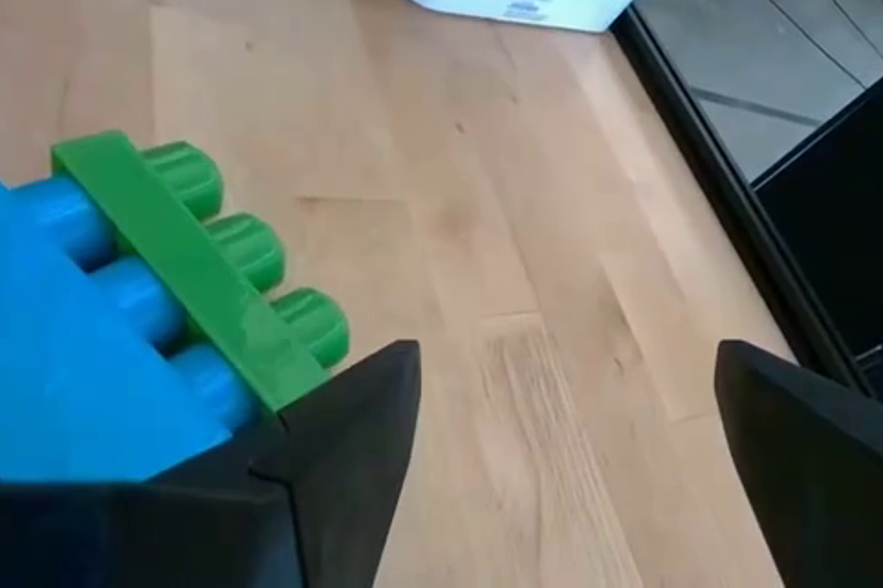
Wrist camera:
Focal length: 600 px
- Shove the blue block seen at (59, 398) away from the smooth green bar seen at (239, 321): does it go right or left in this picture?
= left
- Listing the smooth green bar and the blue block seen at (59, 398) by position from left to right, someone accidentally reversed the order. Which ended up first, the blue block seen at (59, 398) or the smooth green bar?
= the smooth green bar
